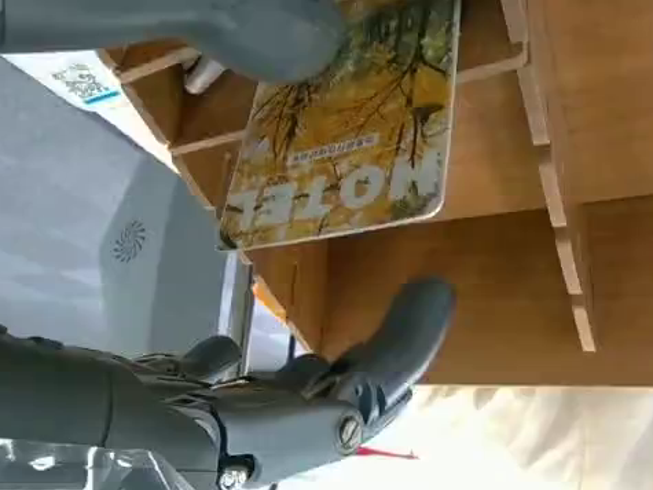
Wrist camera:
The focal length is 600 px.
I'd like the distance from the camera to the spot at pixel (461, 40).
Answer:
About 13.2 centimetres
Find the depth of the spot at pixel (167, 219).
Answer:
About 117.0 centimetres
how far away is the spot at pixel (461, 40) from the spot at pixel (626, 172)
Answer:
About 9.2 centimetres
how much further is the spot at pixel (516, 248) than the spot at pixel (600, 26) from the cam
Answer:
About 5.1 centimetres
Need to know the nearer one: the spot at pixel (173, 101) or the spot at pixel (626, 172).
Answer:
The spot at pixel (173, 101)
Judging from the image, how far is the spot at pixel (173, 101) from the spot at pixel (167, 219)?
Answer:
About 104.0 centimetres
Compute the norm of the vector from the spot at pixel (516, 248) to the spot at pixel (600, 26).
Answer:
About 7.8 centimetres
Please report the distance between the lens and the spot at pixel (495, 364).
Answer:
About 19.6 centimetres
